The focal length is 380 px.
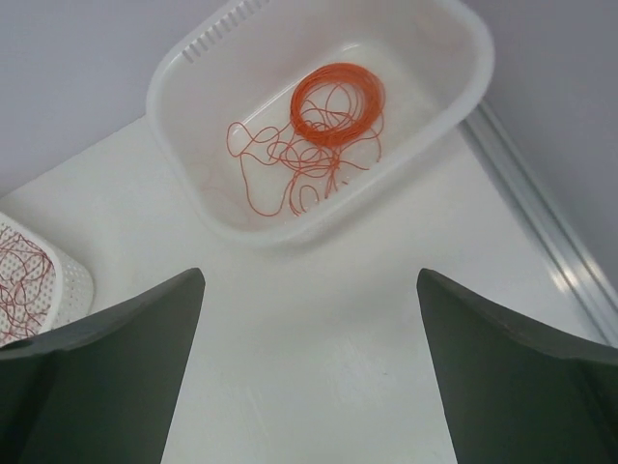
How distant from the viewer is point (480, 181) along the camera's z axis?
47.8 centimetres

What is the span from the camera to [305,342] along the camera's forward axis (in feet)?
1.583

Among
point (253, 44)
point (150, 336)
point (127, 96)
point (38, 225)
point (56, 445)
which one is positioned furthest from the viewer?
point (38, 225)

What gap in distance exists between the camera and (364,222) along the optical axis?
501mm

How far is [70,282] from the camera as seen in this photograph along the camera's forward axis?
51.3 centimetres

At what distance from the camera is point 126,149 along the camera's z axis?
633mm

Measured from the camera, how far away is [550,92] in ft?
1.308

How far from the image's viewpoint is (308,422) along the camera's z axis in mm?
458

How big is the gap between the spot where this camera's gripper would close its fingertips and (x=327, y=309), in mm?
345

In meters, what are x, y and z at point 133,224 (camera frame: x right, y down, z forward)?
(-0.279, -0.020, 0.594)

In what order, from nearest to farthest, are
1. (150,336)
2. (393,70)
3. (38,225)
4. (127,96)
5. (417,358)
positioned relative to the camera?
(150,336), (417,358), (393,70), (127,96), (38,225)

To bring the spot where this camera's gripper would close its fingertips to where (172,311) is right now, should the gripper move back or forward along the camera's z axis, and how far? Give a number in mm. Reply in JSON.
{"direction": "back", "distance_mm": 30}

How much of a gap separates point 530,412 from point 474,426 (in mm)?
30

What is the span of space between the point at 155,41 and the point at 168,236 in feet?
0.920

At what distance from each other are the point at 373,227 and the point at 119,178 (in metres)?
0.428

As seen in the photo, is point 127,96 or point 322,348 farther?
point 127,96

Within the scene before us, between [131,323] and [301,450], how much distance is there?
0.432 m

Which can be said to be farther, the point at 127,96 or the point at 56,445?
the point at 127,96

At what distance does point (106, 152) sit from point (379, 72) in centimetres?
47.0

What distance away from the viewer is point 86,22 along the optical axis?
0.472m

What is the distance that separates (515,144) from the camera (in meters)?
0.489

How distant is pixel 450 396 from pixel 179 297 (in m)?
0.092

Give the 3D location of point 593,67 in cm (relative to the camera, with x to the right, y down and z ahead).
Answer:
(25.3, -15.1, 33.3)

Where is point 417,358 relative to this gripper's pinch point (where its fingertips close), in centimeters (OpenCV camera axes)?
(12.9, 12.6, 29.7)

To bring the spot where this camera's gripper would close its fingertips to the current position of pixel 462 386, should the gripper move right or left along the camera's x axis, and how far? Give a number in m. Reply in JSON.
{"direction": "right", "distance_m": 0.044}

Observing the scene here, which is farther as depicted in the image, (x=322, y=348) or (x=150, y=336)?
(x=322, y=348)

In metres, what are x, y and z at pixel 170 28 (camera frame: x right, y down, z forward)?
(-0.195, -0.291, 0.522)
